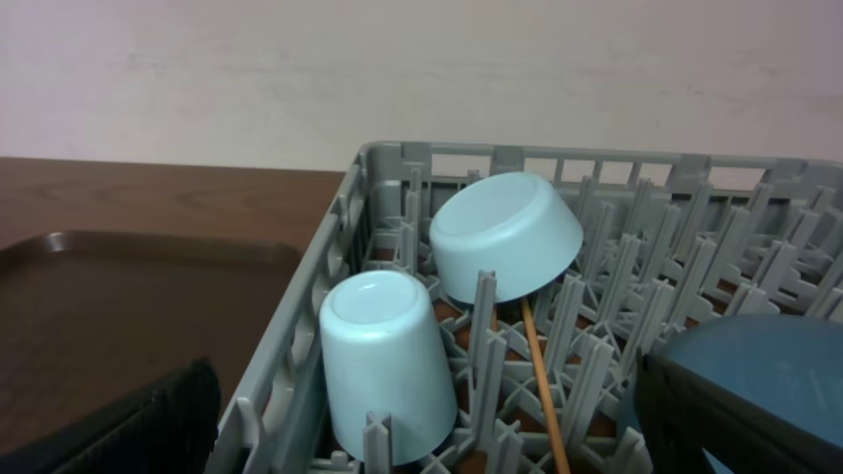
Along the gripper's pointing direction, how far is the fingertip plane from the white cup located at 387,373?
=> Along where the gripper points, the separation between its tips and the white cup located at 387,373 is 8.4 cm.
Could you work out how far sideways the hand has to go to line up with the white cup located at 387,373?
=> The left-right offset of the white cup located at 387,373 with respect to the end effector is 1.4 cm to the left.
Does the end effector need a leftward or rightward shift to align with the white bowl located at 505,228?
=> Aligning the TCP with the white bowl located at 505,228 requires a shift to the right.
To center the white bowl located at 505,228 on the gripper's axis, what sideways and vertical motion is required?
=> In the gripper frame, pointing the fingers straight at the white bowl located at 505,228 calls for a shift of 5.6 cm to the right and 4.1 cm down.
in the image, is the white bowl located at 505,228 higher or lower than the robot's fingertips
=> The white bowl located at 505,228 is higher in the image.
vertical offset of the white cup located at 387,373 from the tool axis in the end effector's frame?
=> In the gripper frame, the vertical correction needed to align with the white cup located at 387,373 is 7.1 cm down.
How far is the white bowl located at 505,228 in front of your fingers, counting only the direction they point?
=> Counting only the direction the gripper points, the white bowl located at 505,228 is ahead of the jaw tips by 18.6 cm.
